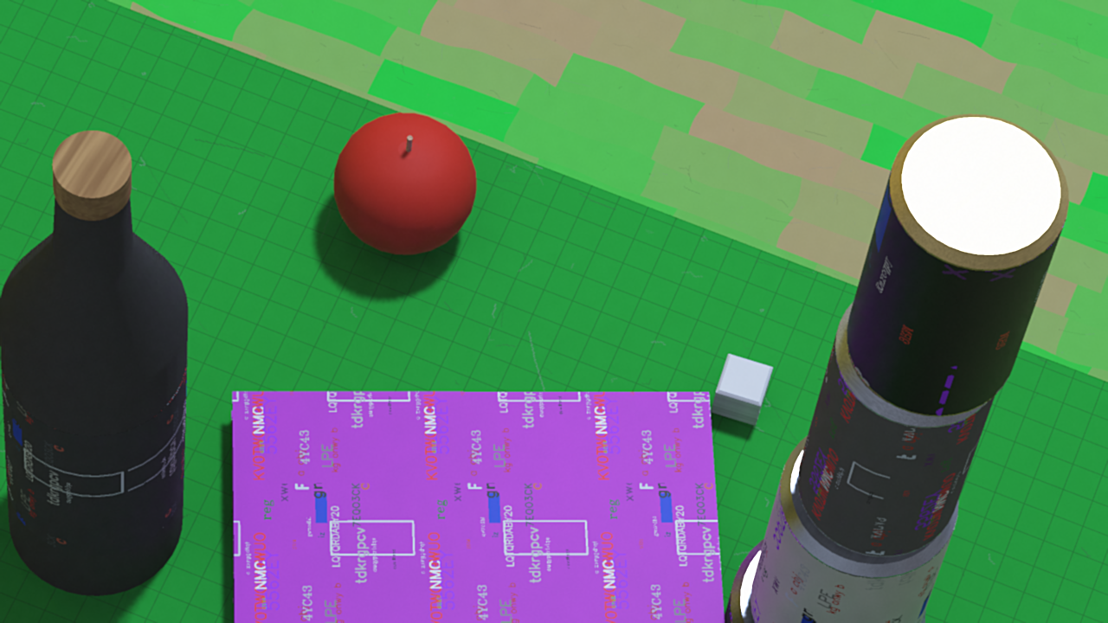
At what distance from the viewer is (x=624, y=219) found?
2.097 m

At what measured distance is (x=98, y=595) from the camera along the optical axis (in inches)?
78.04

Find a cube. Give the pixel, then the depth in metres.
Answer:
(742, 389), 2.034 metres

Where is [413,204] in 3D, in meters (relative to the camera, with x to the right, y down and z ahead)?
(-0.063, -0.048, 2.032)

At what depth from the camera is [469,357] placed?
205.5cm

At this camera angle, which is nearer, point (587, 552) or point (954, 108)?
point (587, 552)

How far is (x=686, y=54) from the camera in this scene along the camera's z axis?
3052 mm

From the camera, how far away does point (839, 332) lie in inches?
69.79

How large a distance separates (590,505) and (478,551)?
55mm

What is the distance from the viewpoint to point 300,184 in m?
2.092

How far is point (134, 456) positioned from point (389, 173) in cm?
22.0

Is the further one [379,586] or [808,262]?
[808,262]

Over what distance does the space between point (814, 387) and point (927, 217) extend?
1.357 ft

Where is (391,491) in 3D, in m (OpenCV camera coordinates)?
(-0.071, 0.079, 1.998)

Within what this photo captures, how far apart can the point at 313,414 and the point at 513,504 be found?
9.8cm

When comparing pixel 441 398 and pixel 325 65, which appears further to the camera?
pixel 325 65

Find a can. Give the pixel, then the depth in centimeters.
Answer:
(956, 264), 165.1 centimeters

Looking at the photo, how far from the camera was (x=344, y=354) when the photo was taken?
6.728 ft

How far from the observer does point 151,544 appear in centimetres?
196.0
